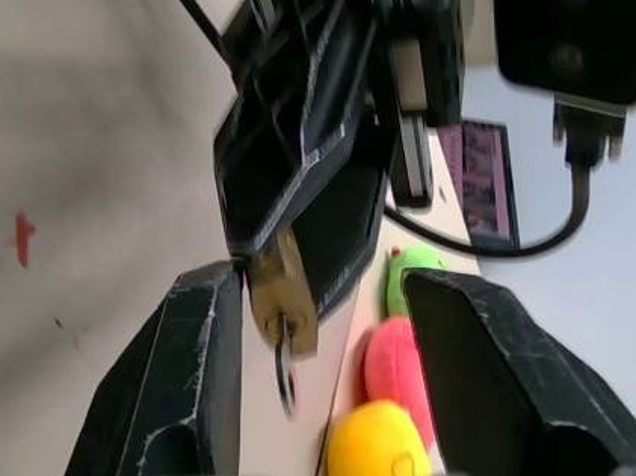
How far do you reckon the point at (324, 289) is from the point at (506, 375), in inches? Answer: 2.4 in
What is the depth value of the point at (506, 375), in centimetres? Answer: 7.0 cm
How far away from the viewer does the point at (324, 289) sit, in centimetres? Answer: 12.8 cm
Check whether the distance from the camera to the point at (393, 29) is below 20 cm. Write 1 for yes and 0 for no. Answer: 1
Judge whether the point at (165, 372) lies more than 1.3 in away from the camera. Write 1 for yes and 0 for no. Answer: 1
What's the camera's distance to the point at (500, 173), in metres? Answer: 1.014 m
